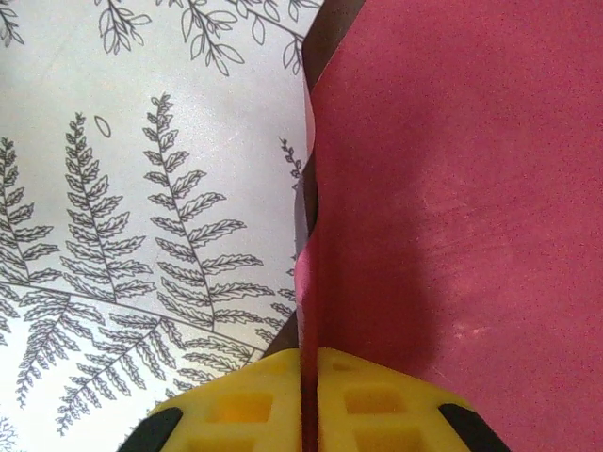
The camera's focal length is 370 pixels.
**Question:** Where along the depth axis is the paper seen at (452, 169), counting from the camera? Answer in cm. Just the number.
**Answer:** 8.1

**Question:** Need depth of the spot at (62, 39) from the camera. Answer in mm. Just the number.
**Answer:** 79

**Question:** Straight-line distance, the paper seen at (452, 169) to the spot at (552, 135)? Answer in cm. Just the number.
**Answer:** 2.3

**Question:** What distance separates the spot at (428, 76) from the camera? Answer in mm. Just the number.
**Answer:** 78

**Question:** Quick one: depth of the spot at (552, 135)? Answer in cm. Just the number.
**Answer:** 8.0

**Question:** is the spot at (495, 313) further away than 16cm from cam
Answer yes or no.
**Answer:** no

